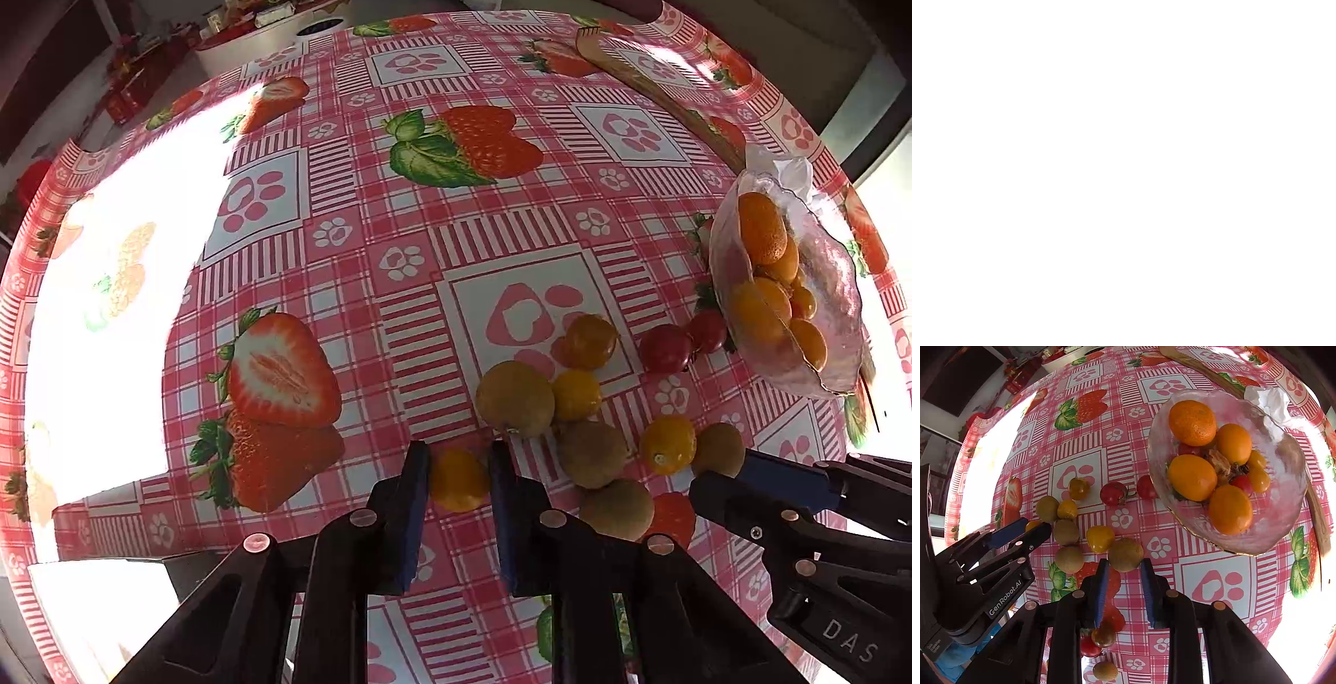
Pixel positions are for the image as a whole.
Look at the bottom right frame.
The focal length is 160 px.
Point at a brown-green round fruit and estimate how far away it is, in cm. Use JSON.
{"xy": [1125, 555], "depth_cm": 11.3}
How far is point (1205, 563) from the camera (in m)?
0.115
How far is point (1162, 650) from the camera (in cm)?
11.1
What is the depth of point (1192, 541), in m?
0.120
